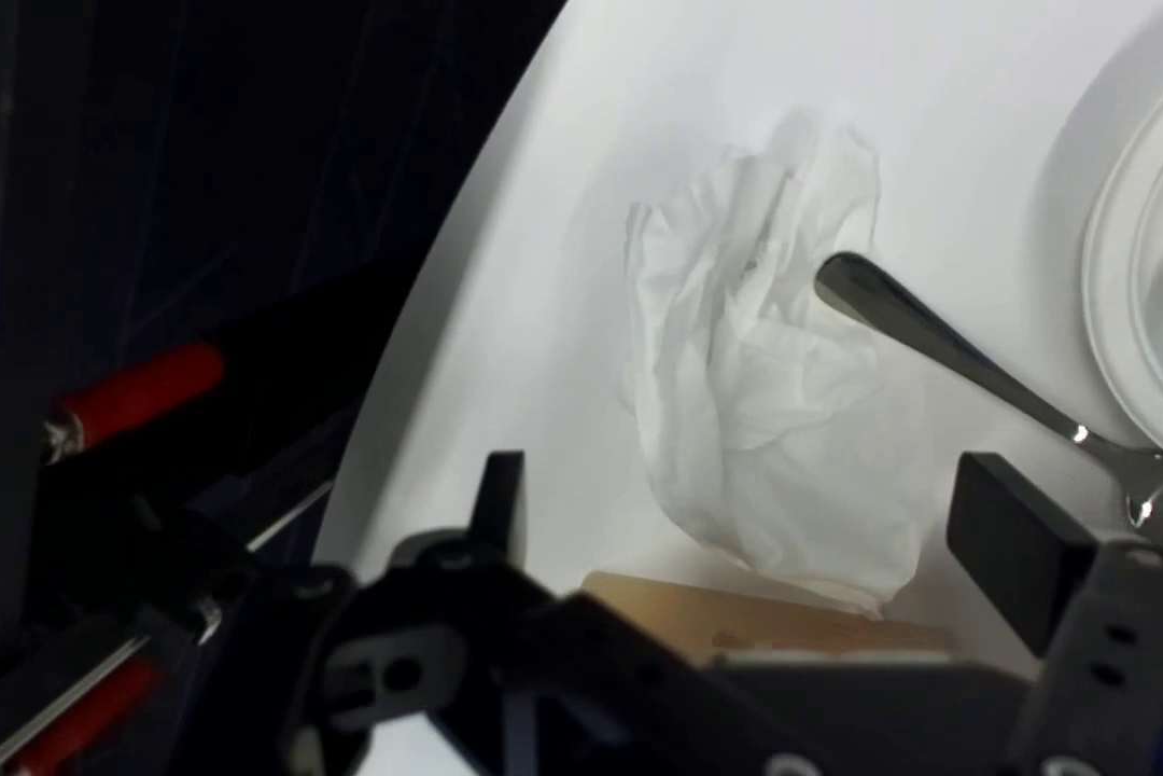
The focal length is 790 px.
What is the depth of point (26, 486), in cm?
18.5
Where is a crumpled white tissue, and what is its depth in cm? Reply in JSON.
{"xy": [778, 376], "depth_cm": 24.4}
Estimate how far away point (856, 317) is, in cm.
25.2
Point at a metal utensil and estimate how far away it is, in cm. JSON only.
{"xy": [954, 345], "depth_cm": 25.0}
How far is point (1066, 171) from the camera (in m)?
0.23
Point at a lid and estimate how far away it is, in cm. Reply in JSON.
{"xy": [664, 610], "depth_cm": 30.4}
